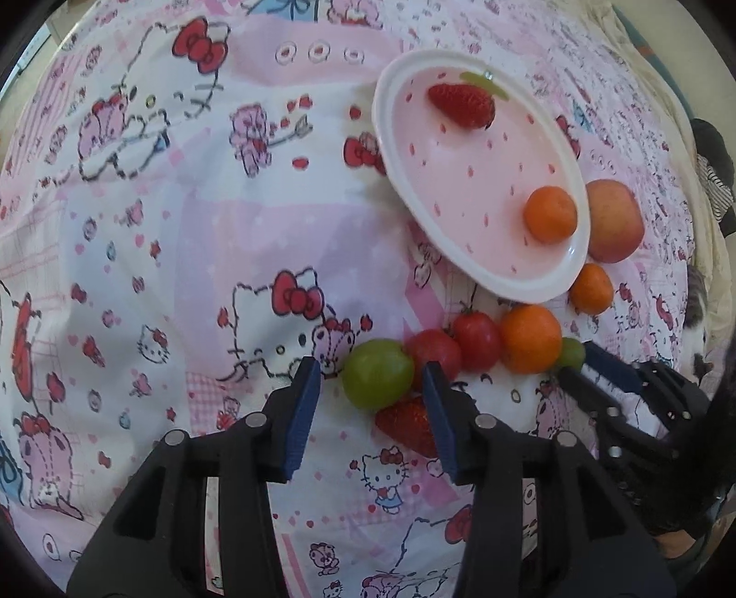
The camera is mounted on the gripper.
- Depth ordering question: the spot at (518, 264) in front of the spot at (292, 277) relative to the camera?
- no
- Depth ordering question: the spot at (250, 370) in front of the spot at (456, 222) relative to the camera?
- yes
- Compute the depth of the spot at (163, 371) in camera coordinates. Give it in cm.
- about 10.8 centimeters
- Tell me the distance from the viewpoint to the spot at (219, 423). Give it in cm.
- about 11.7 centimeters
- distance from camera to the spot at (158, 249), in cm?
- about 9.9 centimeters
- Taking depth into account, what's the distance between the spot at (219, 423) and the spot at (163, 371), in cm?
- about 3.8 centimeters
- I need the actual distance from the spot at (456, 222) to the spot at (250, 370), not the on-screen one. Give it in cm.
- about 14.3 centimeters
